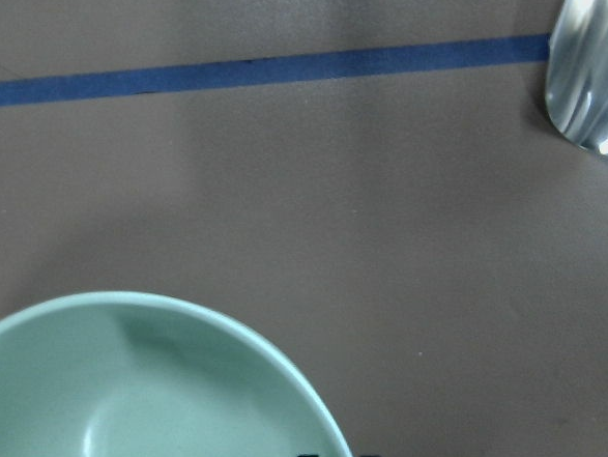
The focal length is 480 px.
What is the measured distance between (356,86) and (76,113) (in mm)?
110

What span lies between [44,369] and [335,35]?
0.17 metres

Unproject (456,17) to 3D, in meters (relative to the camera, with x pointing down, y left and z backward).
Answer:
(-0.079, -0.057, -0.180)

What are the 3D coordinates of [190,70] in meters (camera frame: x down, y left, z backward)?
(-0.061, 0.044, -0.185)

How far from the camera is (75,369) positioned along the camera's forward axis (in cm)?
17.7

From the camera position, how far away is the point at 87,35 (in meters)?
0.19

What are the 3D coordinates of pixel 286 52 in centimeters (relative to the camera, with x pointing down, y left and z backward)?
(-6.8, 0.7, -18.3)

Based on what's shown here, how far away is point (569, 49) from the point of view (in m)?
0.16

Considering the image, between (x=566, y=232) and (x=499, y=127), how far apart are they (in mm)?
46

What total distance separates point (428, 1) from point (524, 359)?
138 mm

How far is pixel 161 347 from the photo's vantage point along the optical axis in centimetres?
18.1

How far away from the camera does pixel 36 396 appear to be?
17.4 centimetres

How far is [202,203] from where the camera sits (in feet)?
0.60

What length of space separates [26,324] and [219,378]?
0.234 ft

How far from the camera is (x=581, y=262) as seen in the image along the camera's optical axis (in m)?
0.18

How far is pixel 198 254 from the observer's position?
184mm

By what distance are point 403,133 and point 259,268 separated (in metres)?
0.07

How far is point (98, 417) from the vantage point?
0.598ft
